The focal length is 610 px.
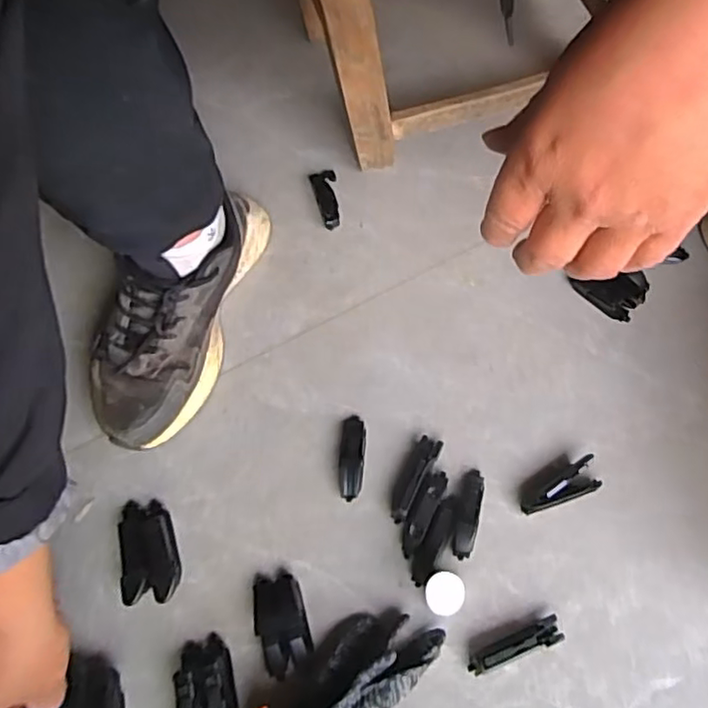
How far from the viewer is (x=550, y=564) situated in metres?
0.567

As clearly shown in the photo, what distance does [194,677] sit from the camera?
1.858 ft

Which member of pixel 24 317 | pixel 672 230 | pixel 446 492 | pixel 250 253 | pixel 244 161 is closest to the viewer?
pixel 672 230

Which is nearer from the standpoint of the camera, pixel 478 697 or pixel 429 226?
pixel 478 697

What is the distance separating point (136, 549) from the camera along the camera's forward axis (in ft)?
2.029

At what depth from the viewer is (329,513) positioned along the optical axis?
62.4 cm

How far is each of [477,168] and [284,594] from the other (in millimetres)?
531

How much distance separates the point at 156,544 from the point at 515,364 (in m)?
0.380

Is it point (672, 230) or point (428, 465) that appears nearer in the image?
point (672, 230)

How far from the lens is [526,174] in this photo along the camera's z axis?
9.51 inches

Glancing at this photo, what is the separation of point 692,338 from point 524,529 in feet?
0.913

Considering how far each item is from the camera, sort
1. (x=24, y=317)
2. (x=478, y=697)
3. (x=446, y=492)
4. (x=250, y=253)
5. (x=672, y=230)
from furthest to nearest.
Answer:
(x=250, y=253) > (x=446, y=492) > (x=478, y=697) > (x=24, y=317) > (x=672, y=230)

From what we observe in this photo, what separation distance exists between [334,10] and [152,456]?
18.38 inches

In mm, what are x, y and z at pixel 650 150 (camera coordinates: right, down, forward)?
(111, -77, 204)

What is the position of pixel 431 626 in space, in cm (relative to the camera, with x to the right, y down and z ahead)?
(7.7, 23.8, 56.1)

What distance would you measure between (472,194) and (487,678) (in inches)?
20.82

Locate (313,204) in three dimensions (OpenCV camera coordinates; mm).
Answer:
(-39, -188, 772)

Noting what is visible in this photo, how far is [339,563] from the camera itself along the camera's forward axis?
60.4cm

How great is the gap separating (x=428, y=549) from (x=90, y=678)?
0.949ft

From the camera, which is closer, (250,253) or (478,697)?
(478,697)

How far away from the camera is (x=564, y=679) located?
530mm

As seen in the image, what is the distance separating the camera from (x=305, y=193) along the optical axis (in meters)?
0.780

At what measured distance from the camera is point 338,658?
0.547 metres
